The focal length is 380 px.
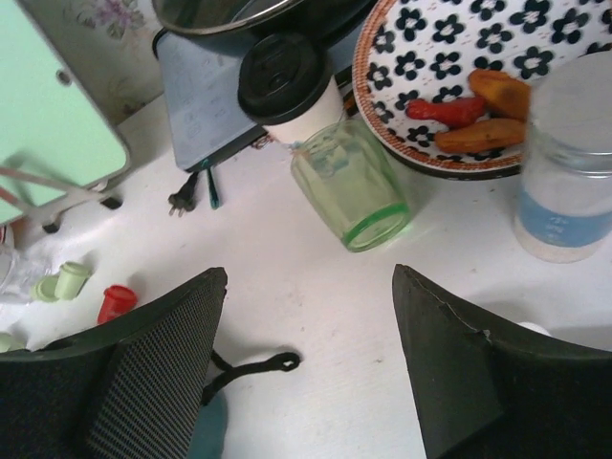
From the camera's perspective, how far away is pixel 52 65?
0.407 m

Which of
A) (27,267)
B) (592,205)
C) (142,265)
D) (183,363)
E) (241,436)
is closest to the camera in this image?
(183,363)

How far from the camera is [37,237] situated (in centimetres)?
59.2

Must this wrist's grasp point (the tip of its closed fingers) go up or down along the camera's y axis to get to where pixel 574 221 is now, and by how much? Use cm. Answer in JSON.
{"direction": "up", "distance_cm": 2.4}

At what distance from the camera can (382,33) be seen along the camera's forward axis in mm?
342

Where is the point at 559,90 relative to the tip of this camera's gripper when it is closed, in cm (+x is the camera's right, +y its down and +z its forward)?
(12.0, -8.3, 2.1)

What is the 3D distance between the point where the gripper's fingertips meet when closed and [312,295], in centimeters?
20.8

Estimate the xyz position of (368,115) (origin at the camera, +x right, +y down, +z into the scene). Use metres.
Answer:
(0.052, -0.101, 0.325)

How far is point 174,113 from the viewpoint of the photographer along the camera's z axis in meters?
0.474

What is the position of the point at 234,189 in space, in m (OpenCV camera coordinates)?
(-0.088, -0.050, 0.444)

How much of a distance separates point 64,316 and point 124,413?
516mm

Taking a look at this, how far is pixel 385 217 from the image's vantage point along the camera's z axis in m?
0.295

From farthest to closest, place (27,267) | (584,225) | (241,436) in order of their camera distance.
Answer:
1. (27,267)
2. (241,436)
3. (584,225)

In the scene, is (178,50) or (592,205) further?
(178,50)

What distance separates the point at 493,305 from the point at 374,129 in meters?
0.170

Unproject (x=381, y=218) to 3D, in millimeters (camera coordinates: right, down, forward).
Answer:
(56, -11, 294)

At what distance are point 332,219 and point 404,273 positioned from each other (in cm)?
18.3

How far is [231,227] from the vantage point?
425mm

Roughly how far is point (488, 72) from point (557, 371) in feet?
1.062

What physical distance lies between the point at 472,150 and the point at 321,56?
142 millimetres

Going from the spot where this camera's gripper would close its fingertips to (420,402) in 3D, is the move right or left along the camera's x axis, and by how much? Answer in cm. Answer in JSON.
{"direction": "right", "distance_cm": 4.0}

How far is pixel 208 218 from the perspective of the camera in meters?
0.445

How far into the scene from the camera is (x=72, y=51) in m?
0.552

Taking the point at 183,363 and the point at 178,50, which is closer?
the point at 183,363

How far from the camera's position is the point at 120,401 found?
6.9 cm

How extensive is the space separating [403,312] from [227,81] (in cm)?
40.3

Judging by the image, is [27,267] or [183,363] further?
[27,267]
